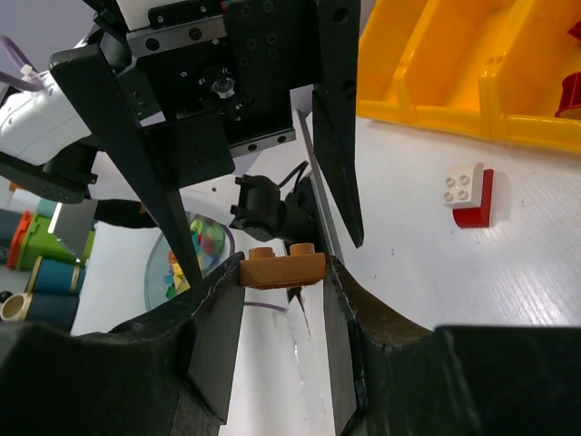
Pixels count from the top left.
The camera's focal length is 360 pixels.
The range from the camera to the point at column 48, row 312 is 203.0 centimetres.
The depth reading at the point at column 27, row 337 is 3.4 centimetres.
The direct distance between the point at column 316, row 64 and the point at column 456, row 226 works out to 28.6 centimetres.
